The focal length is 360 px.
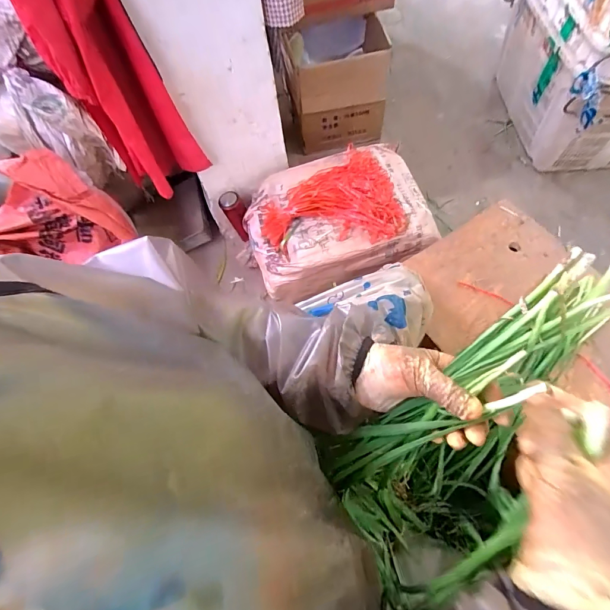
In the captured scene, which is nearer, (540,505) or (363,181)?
(540,505)

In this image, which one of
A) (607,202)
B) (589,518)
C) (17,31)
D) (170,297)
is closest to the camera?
(589,518)

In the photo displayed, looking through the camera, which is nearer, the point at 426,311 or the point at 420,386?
the point at 420,386

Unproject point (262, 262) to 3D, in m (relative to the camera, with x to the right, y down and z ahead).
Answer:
(-0.108, -0.117, 0.954)

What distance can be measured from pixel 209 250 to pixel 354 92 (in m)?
0.72

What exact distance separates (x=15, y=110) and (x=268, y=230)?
2.002ft

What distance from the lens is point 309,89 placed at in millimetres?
1134

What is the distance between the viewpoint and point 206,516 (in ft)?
0.72

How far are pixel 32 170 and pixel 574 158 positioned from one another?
1.56 metres

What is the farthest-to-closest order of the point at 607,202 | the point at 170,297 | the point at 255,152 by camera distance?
the point at 607,202, the point at 255,152, the point at 170,297

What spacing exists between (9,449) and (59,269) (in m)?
0.13

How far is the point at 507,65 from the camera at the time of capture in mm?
1315

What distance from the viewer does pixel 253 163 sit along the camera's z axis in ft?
3.30

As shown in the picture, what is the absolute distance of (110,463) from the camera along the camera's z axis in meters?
0.19

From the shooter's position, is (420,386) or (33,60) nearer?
(420,386)

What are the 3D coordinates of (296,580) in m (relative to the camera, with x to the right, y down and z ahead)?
(-0.005, 0.185, 0.246)

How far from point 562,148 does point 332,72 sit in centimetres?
79.3

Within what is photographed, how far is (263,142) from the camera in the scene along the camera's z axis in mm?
973

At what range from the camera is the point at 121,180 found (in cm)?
100.8

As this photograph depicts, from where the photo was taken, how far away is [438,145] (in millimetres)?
1350

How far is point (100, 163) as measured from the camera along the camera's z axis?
0.95 metres

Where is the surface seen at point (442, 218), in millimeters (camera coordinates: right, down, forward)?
(470, -296, 1166)

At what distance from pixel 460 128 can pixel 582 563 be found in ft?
5.17
